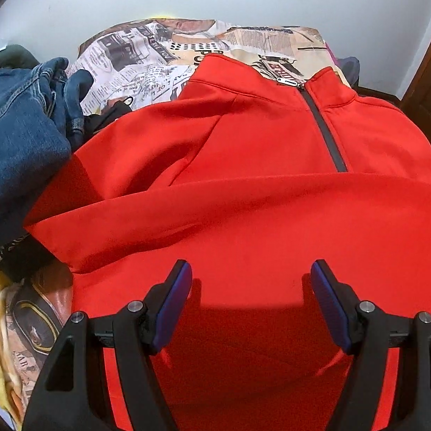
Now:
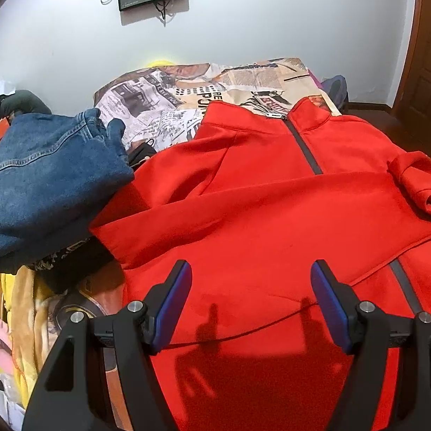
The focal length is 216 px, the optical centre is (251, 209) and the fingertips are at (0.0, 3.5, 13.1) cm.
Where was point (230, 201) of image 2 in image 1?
[218, 198]
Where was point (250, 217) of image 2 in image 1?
[245, 223]
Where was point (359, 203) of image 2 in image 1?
[394, 222]
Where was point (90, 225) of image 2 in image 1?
[24, 221]
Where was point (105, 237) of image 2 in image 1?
[42, 237]
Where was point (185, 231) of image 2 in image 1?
[147, 237]
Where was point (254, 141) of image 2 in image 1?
[259, 111]
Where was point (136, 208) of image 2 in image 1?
[78, 200]
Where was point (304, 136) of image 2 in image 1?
[325, 114]
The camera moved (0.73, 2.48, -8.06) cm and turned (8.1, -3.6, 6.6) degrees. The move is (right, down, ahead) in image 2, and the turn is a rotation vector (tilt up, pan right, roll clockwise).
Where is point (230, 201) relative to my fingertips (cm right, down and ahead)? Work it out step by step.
Same point in image 1: (218, 198)
Lens distortion: small
With the camera's turn undone = (218, 198) rotated by (-8.1, 3.6, -6.6) degrees = (232, 232)
Shift in y = 232 − 201 = 31 px
Pixels from centre = 232 − 209 = 23 px
Depth = (focal length × move down − pixels from centre × move ahead) ÷ shift = (216 × 2.48 − 23 × (-8.06)) ÷ 31 = (535.68 − (-185.38)) ÷ 31 = 721.06 ÷ 31 = 23.3 cm
Right of the camera = (x − centre x) × depth ÷ focal length = (230 − 251) × 23.3 ÷ 216 = -2.3 cm
Down from the camera = (y − centre y) × depth ÷ focal length = (201 − 209) × 23.3 ÷ 216 = -0.9 cm
From the fingertips = (right, down, depth) − fingertips = (-2.3, -0.9, 23.3) − (0.0, 3.5, 13.1) = (-2.3, -4.4, 10.2) cm
Between the fingers? no
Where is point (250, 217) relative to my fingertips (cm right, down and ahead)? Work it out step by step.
Same point in image 1: (245, 223)
Lens distortion: small
With the camera's turn undone = (245, 223) rotated by (-8.1, 3.6, -6.6) degrees = (262, 254)
Shift in y = 254 − 217 = 37 px
Pixels from centre = 254 − 209 = 45 px
Depth = (focal length × move down − pixels from centre × move ahead) ÷ shift = (216 × 2.48 − 45 × (-8.06)) ÷ 37 = (535.68 − (-362.7)) ÷ 37 = 898.38 ÷ 37 = 24.3 cm
Right of the camera = (x − centre x) × depth ÷ focal length = (250 − 251) × 24.3 ÷ 216 = -0.1 cm
Down from the camera = (y − centre y) × depth ÷ focal length = (217 − 209) × 24.3 ÷ 216 = 0.9 cm
From the fingertips = (right, down, depth) − fingertips = (-0.1, 0.9, 24.3) − (0.0, 3.5, 13.1) = (-0.1, -2.6, 11.2) cm
Between the fingers? no
